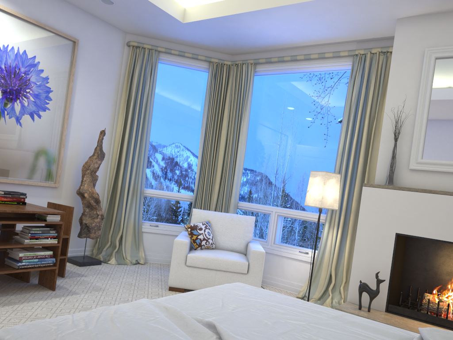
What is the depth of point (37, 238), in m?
2.895
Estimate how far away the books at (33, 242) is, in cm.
290.0
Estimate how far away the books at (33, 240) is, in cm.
289.9
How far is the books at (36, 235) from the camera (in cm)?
289.7
